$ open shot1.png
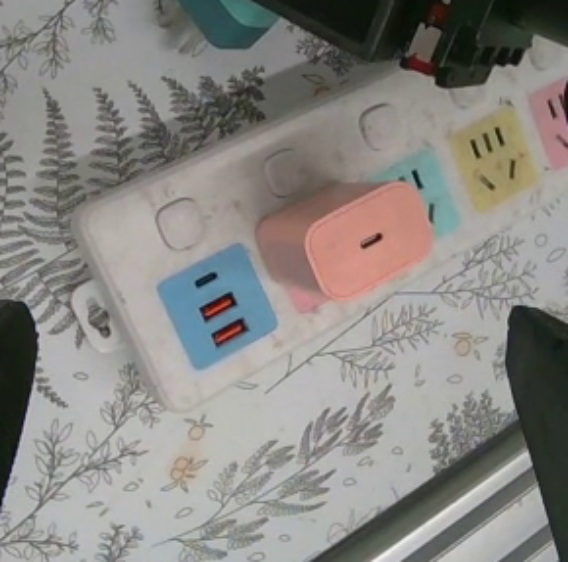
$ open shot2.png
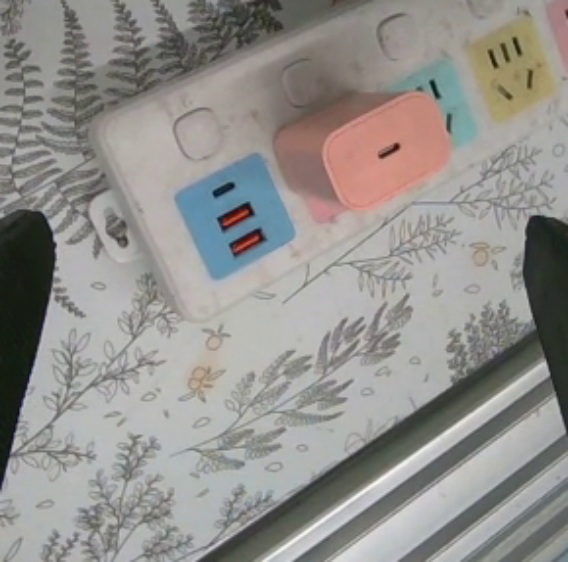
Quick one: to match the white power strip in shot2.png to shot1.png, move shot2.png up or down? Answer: down
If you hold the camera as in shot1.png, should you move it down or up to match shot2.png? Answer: down
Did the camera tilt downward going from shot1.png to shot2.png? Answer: yes
